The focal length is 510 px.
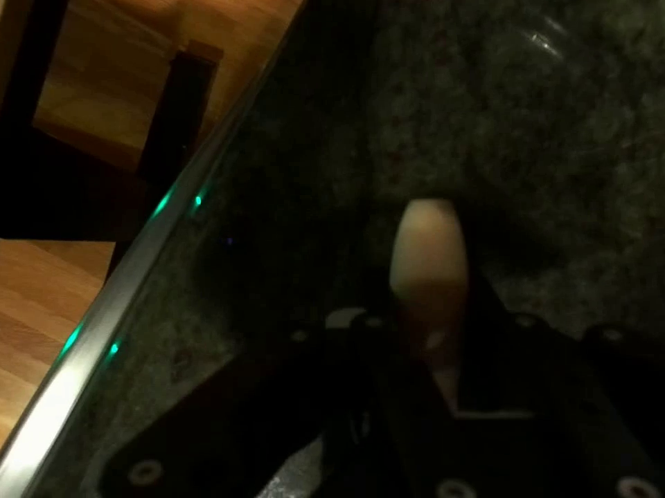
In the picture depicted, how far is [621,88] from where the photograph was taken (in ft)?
0.616

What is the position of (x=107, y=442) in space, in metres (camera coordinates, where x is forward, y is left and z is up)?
(0.172, 0.077, -0.066)

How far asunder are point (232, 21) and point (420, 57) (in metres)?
0.981

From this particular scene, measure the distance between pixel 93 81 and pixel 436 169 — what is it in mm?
1031

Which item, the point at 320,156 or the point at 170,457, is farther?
the point at 320,156

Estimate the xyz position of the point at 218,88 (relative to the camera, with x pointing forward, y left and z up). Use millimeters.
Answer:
(1047, 235, 333)

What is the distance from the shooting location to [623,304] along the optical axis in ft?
0.619

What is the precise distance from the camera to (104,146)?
40.20 inches

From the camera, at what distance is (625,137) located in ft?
0.617

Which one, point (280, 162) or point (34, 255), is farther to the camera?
point (34, 255)

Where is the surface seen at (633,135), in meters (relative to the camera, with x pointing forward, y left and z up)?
(0.188, -0.110, 0.042)

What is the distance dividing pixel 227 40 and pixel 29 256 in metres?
0.607

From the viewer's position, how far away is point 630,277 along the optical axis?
0.619ft

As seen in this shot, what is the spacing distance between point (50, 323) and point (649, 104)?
3.712 feet

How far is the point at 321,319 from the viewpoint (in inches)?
7.04

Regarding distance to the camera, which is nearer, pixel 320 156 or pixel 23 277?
pixel 320 156

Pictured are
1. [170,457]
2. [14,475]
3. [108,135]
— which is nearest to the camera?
[170,457]

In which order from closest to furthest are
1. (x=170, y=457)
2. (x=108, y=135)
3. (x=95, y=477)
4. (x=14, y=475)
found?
(x=170, y=457) < (x=95, y=477) < (x=14, y=475) < (x=108, y=135)

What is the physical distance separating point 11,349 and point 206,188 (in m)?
1.088

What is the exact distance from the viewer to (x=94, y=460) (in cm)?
17.2

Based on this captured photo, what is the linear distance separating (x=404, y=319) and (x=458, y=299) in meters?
0.017

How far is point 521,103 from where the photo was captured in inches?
7.24

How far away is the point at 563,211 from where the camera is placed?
186 mm
